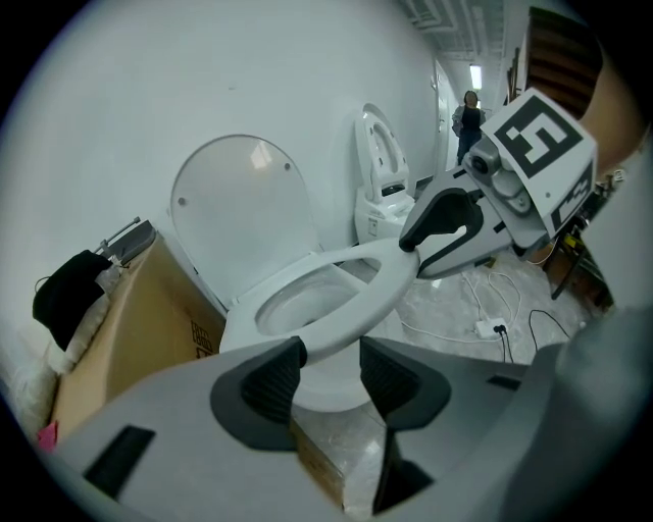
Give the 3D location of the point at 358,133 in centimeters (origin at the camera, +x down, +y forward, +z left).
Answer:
(-66.7, 65.2, -16.9)

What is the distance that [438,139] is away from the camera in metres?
1.753

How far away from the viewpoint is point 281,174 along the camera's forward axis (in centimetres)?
37.9

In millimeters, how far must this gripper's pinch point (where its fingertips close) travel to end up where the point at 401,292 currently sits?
65

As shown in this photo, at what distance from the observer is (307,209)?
47.0 cm

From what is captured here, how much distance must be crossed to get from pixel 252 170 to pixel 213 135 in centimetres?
29.2

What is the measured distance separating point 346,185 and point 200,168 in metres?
0.788

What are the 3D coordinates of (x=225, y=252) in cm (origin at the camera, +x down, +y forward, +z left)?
(-2.3, 35.0, 25.4)

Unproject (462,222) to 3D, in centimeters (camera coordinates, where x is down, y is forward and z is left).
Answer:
(-4.9, 15.3, -17.2)

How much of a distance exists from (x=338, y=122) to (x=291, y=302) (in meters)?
0.916

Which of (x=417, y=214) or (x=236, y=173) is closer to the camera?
(x=417, y=214)

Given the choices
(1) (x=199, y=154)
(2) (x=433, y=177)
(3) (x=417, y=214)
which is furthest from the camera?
(2) (x=433, y=177)

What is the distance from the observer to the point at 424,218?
15.1cm

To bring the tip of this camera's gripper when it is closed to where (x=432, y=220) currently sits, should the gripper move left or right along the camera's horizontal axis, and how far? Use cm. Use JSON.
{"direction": "right", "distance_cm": 11.5}

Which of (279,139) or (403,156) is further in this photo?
(403,156)

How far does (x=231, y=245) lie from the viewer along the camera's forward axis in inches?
13.94

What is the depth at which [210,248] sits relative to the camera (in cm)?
32.1

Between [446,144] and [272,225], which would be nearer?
[272,225]

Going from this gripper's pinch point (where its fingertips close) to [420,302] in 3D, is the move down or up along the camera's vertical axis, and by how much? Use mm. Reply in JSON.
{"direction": "down", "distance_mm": 189}

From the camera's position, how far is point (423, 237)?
0.167 m

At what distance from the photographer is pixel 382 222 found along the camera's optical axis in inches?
31.10

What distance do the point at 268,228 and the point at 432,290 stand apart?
3.195 ft

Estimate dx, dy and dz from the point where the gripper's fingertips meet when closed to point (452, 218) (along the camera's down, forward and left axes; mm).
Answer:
(-106, 44, -147)

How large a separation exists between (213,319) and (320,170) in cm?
81.7

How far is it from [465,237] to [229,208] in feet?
1.414

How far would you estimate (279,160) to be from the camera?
1.185ft

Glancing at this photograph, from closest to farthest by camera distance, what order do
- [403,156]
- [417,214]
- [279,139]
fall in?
[417,214], [279,139], [403,156]
